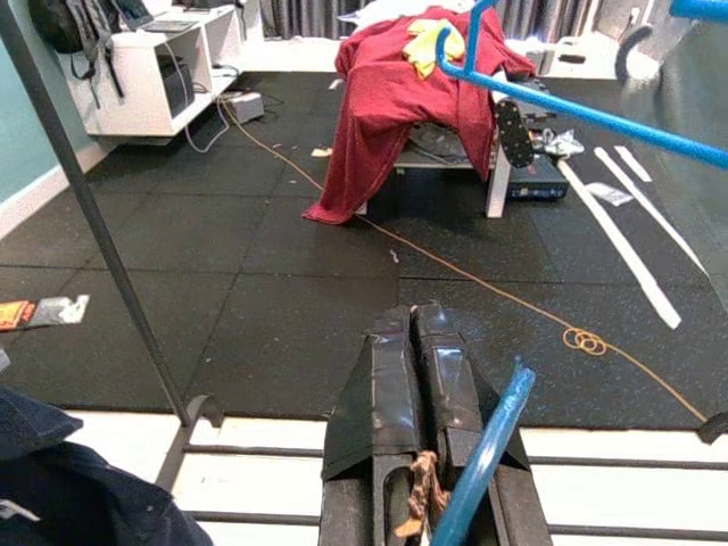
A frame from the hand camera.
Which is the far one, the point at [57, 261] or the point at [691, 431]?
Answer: the point at [57, 261]
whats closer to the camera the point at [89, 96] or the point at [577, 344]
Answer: the point at [577, 344]
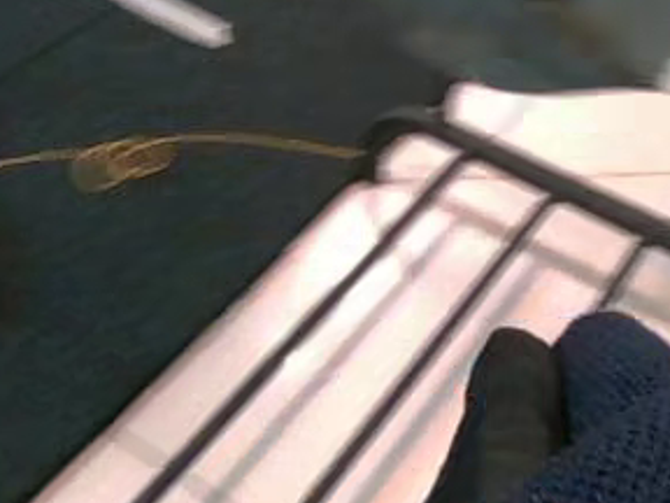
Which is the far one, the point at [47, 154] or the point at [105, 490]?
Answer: the point at [47, 154]
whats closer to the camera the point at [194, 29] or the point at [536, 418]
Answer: the point at [536, 418]
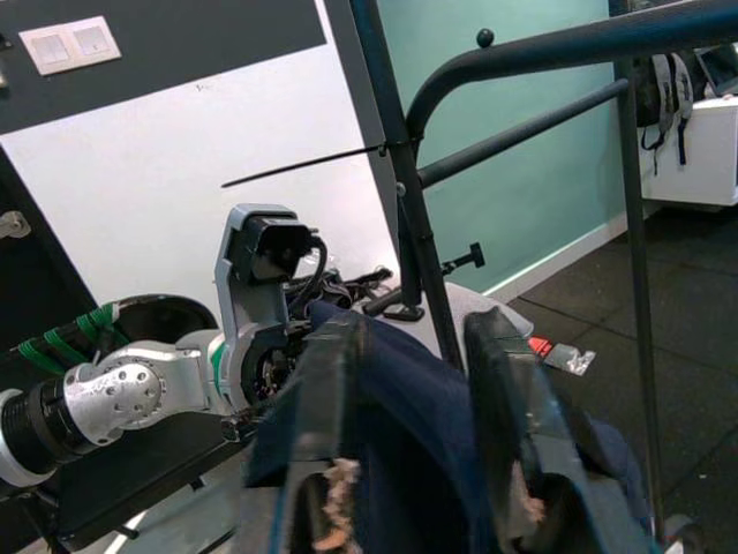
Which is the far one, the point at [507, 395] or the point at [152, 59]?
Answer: the point at [152, 59]
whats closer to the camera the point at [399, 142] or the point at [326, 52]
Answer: the point at [399, 142]
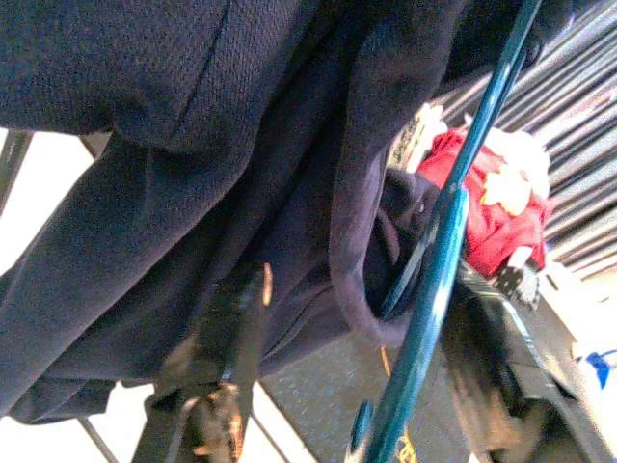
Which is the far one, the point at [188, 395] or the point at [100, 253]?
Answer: the point at [100, 253]
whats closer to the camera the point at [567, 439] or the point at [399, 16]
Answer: the point at [567, 439]
